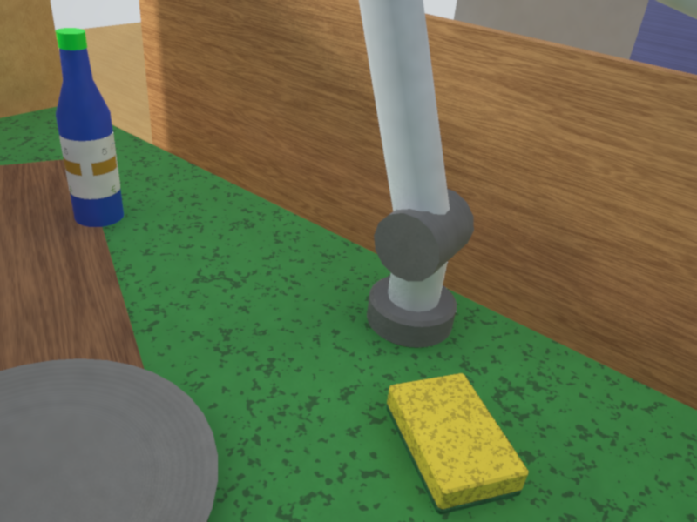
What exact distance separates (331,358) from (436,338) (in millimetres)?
111

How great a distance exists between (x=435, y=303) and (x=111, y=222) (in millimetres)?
429

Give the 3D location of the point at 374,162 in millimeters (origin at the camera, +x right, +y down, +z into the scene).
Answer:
(40, -156, 938)

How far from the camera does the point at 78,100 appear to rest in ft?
2.214

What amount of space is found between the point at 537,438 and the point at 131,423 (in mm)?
348

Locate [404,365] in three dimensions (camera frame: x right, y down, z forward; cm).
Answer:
(5.6, 10.4, 59.0)

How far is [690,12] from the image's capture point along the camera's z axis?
16.07 inches

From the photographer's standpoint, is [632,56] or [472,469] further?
[632,56]

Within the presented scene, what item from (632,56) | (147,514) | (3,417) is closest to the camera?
(147,514)

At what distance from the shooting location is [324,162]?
39.63 inches

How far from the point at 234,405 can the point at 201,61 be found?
0.786 metres

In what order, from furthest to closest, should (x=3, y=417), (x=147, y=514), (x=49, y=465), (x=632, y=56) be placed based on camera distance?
1. (x=632, y=56)
2. (x=3, y=417)
3. (x=49, y=465)
4. (x=147, y=514)

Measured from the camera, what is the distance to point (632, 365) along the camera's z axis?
2.596 ft

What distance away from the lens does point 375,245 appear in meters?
0.581

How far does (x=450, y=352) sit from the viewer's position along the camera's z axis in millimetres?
612

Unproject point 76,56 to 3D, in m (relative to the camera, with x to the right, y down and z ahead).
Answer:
(-0.300, -0.225, 0.657)

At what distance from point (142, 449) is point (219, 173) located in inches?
31.74

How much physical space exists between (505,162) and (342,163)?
0.288 m

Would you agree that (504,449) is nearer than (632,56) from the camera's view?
Yes

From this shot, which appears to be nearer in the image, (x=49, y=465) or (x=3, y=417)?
(x=49, y=465)

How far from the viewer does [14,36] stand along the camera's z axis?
1027 mm

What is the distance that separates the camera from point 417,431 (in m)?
0.484

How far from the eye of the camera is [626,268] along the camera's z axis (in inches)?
29.37
